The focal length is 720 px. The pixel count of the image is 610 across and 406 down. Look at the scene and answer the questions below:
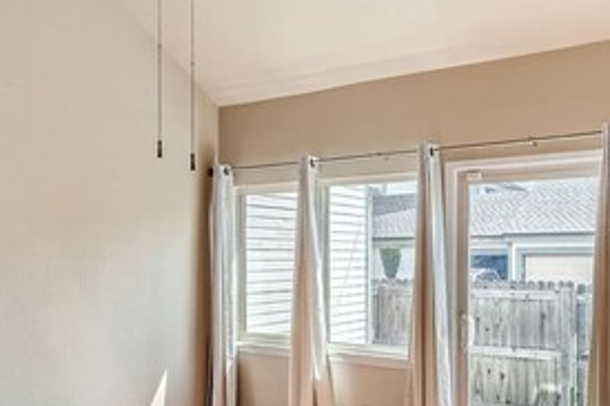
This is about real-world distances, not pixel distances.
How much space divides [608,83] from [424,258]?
1358 millimetres

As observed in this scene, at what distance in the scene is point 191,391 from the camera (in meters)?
5.17

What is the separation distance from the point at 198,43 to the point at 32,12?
1.18 meters

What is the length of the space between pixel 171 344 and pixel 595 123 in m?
2.99

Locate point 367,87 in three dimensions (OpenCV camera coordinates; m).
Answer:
(0.39, -0.75, 4.91)

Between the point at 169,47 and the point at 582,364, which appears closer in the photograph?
the point at 582,364

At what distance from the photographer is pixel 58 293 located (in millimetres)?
4158

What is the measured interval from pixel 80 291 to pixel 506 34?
2.90 metres

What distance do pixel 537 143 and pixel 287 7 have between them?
1.66 meters

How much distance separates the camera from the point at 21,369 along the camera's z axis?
3.91 metres

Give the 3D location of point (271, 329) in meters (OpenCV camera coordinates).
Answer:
(-0.27, 0.96, 5.41)

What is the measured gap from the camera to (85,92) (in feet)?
14.5

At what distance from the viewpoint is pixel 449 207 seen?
4.59 m

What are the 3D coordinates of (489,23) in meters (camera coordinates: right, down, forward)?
(0.99, -0.98, 4.23)

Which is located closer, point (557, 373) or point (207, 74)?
point (557, 373)

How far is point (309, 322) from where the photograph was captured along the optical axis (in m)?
4.92

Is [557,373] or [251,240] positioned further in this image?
[251,240]

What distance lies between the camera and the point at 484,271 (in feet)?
14.9

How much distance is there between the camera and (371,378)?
483 cm

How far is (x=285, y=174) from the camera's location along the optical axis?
522 centimetres

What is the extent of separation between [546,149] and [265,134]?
1941mm
